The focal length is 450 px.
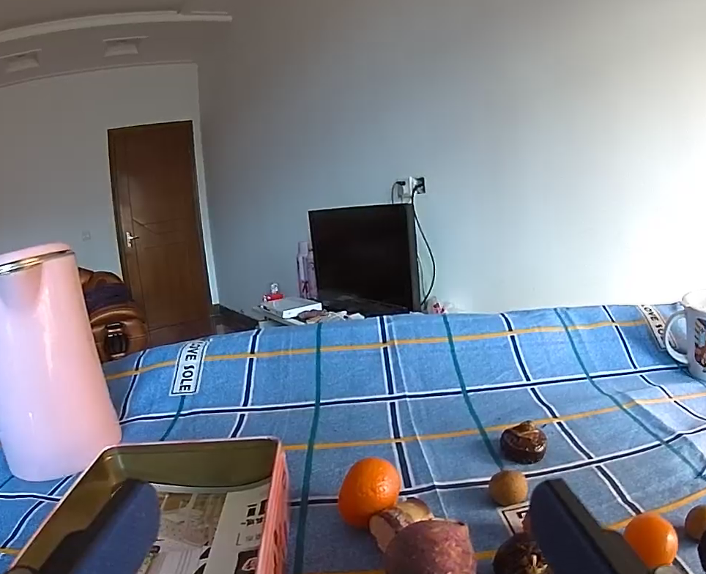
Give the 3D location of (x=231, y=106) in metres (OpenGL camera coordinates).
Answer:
(-0.999, 1.556, -3.488)

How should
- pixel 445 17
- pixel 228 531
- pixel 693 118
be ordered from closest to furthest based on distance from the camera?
1. pixel 228 531
2. pixel 693 118
3. pixel 445 17

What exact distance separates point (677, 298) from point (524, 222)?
1.983 feet

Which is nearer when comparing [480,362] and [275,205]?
[480,362]

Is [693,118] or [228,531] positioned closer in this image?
[228,531]

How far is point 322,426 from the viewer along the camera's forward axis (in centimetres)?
41.6

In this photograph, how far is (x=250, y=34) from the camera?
119.20 inches

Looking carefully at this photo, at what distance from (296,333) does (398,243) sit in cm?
130.8

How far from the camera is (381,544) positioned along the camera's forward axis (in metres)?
0.234

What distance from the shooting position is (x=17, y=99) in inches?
122.03

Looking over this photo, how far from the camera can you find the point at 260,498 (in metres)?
0.295

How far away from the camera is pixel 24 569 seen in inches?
2.14

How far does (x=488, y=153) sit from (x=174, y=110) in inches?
144.19

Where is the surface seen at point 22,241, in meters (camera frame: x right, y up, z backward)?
(-2.994, 0.544, -3.276)

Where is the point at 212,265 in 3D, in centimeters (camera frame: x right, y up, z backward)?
(-145.1, 24.9, -450.9)

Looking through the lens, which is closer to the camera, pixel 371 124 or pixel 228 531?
pixel 228 531

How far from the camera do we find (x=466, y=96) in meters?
1.597

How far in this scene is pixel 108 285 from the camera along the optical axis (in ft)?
10.950

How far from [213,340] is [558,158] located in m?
1.275

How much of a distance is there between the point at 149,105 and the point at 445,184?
3.527 meters

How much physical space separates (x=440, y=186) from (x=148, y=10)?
297.5cm

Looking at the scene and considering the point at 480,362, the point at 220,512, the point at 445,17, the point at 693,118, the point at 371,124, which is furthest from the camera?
the point at 371,124

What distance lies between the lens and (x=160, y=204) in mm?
4138
